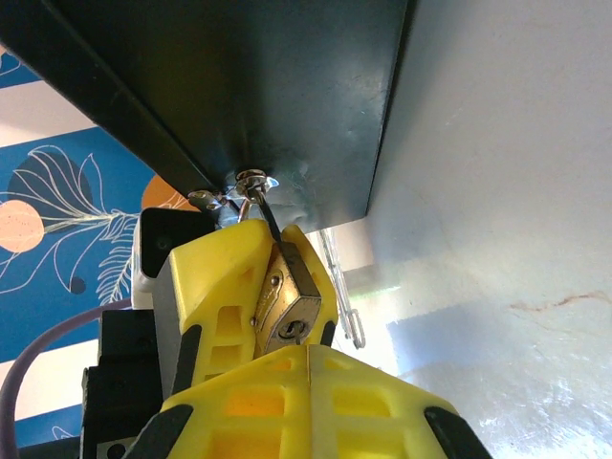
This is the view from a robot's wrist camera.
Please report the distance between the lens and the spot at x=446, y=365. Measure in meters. 0.177 m
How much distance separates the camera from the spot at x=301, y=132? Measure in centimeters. 13.5 cm
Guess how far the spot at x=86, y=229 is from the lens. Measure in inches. 29.8 in
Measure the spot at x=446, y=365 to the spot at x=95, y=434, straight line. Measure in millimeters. 150 mm
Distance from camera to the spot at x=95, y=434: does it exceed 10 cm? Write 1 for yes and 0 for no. 1
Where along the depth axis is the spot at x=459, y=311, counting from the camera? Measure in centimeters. 14.8 cm
